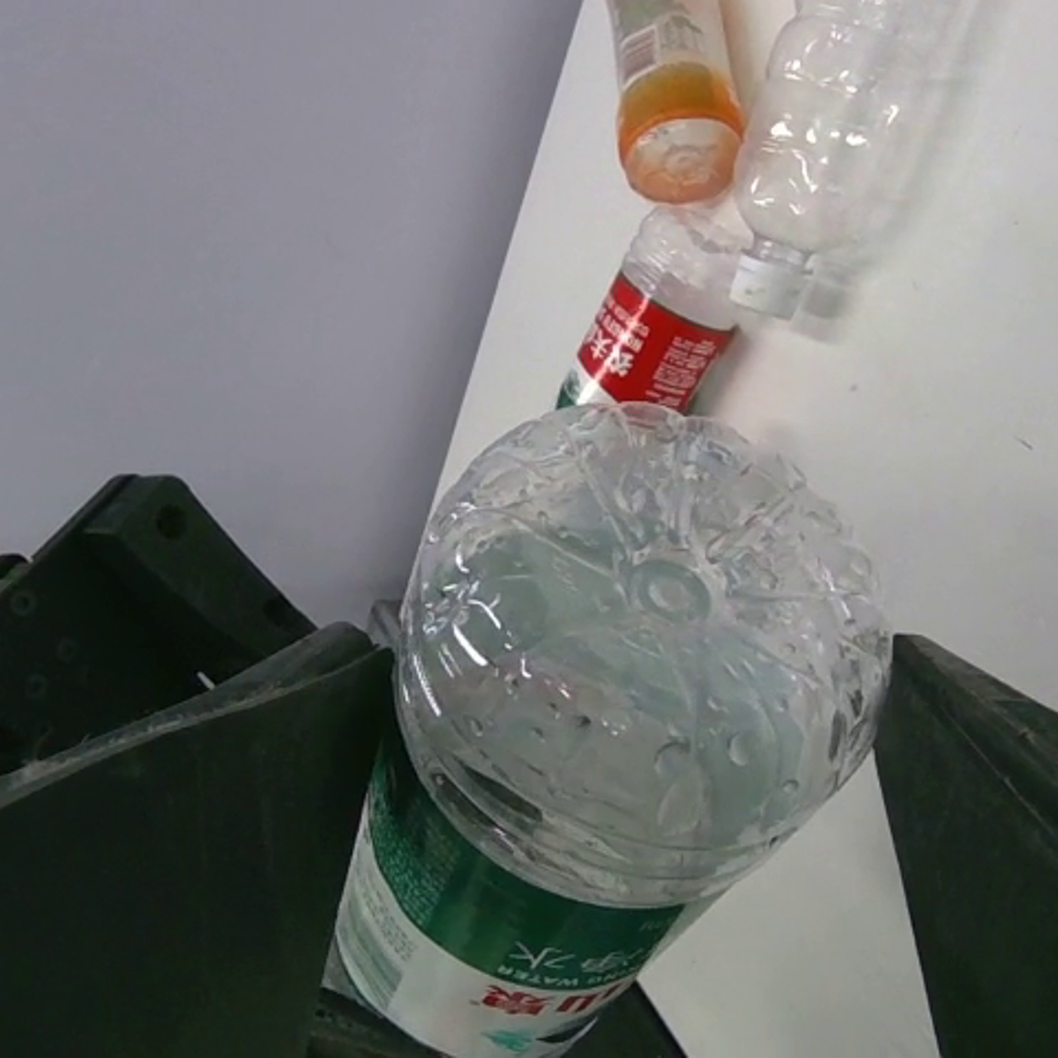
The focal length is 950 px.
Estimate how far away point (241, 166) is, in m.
0.656
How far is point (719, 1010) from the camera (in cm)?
41.1
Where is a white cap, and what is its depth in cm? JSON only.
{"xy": [768, 281], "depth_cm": 40.8}
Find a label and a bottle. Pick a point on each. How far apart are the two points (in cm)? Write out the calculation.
Label: at (651, 351), depth ≈ 45.5 cm
Bottle: at (677, 111), depth ≈ 46.0 cm
Gap in the image plane ≈ 11.8 cm
Depth gap = 46.0 − 45.5 = 0.5 cm
Straight-line distance = √(gap in the image plane² + depth gap²) = √(11.8² + 0.5²) = 11.8 cm
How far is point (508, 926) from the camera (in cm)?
13.1
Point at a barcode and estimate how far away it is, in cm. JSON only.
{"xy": [638, 45], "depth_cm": 48.6}
